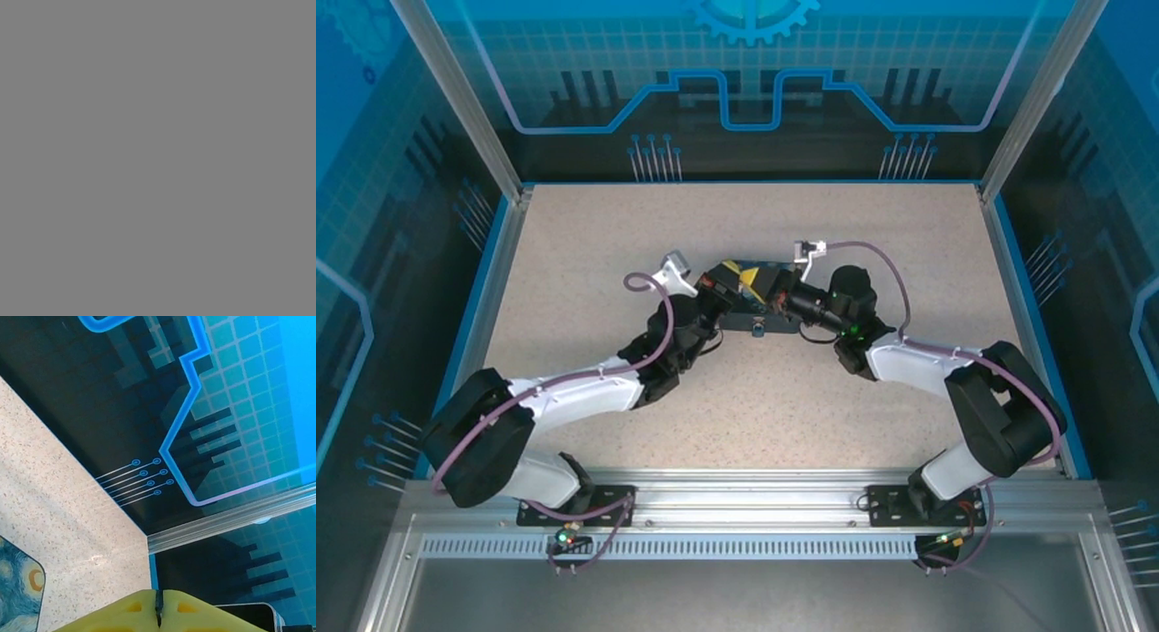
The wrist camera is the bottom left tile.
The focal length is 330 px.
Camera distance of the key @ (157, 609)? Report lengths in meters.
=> 0.076m
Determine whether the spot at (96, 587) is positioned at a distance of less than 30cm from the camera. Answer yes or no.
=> no
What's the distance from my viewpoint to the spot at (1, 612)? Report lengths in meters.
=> 0.236m
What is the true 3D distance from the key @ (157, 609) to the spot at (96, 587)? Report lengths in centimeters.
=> 47.8cm
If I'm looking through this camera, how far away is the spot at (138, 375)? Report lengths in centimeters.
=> 53.6cm
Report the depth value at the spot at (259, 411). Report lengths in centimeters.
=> 61.7cm
